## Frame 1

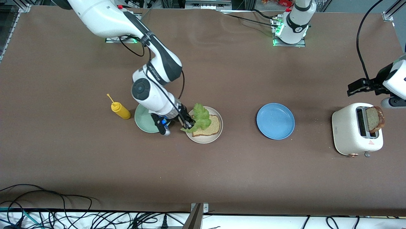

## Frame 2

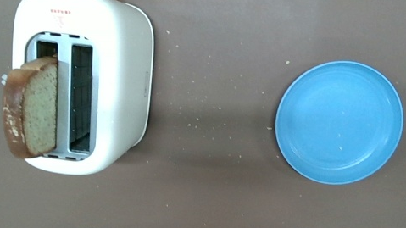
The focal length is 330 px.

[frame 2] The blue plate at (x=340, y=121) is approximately one hundred ninety-eight millimetres in width.
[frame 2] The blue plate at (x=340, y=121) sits five hundred thirty millimetres from the camera.
